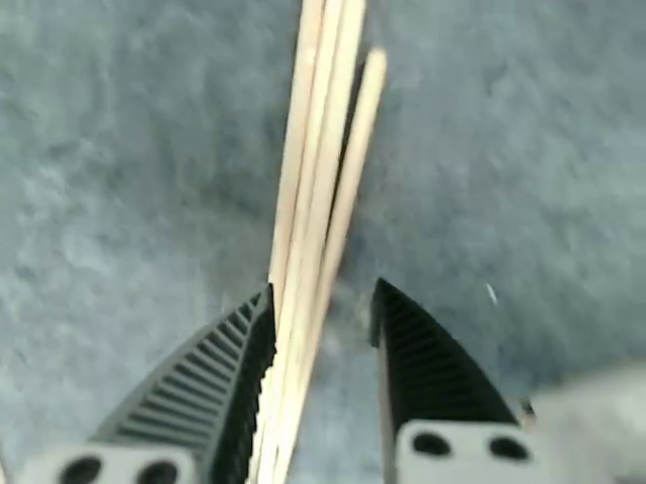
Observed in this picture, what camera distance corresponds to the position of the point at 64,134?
14.9 cm

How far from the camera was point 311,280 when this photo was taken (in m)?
0.14

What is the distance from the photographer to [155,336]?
17.2cm

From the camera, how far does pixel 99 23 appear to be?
0.14 meters

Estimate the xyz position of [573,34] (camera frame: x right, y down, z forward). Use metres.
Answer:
(0.067, -0.056, 0.121)

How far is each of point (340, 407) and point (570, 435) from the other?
0.253ft

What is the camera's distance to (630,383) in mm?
143

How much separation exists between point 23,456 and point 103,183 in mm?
134

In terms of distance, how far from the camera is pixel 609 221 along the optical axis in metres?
0.14

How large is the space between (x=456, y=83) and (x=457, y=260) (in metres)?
0.05

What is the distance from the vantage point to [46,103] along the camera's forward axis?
0.15m

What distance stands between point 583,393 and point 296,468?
11.1 cm

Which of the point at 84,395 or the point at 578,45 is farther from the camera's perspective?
the point at 84,395

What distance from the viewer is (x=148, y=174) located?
15.0 cm

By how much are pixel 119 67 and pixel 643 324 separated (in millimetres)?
184

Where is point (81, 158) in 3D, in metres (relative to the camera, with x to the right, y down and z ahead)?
(-0.079, -0.029, 0.151)

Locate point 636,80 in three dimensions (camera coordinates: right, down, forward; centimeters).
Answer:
(8.5, -4.5, 12.3)

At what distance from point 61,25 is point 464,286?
149 millimetres

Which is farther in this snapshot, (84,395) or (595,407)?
(84,395)

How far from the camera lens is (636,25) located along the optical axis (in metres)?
0.12
